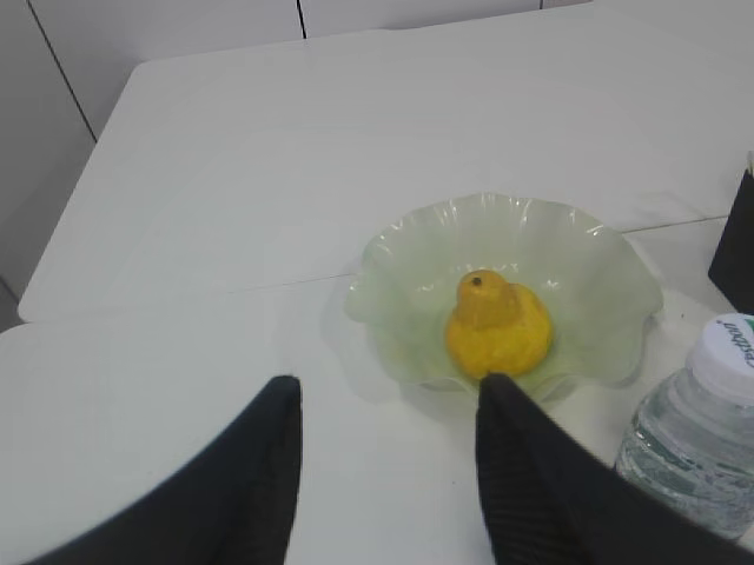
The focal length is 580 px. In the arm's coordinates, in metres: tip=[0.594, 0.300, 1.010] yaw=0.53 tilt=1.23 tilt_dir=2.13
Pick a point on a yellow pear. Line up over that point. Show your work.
Yellow pear: at (497, 330)
Going straight down, the gripper lands: below the image
Offset right in the image ~ 0.064 m
Offset up in the image ~ 0.192 m
Image right, in the arm's axes = (cos(yaw), sin(yaw)) = (cos(0.53), sin(0.53)) = (0.863, 0.506)
Image up, in the arm's axes = (-sin(yaw), cos(yaw)) = (-0.506, 0.863)
Move = offset right * image right + offset up * image up = 0.064 * (0.863, 0.506) + 0.192 * (-0.506, 0.863) = (-0.042, 0.198) m
Goal = tip + move = (0.594, 0.300) + (-0.042, 0.198) = (0.552, 0.498) m
Distance to move = sqrt((-0.042)**2 + 0.198**2) = 0.202 m
Lined up before moving (within 0.02 m)? 0.202 >= 0.02, so no
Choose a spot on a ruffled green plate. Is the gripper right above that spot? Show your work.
Ruffled green plate: at (407, 253)
Going straight down, the gripper lands: below the image
Offset right in the image ~ 0.006 m
Offset up in the image ~ 0.301 m
Image right, in the arm's axes = (cos(yaw), sin(yaw)) = (cos(0.53), sin(0.53)) = (0.863, 0.506)
Image up, in the arm's axes = (-sin(yaw), cos(yaw)) = (-0.506, 0.863)
Move = offset right * image right + offset up * image up = 0.006 * (0.863, 0.506) + 0.301 * (-0.506, 0.863) = (-0.147, 0.263) m
Goal = tip + move = (0.594, 0.300) + (-0.147, 0.263) = (0.447, 0.563) m
Distance to move = sqrt((-0.147)**2 + 0.263**2) = 0.301 m
Lined up (within 0.02 m)? 0.301 >= 0.02, so no
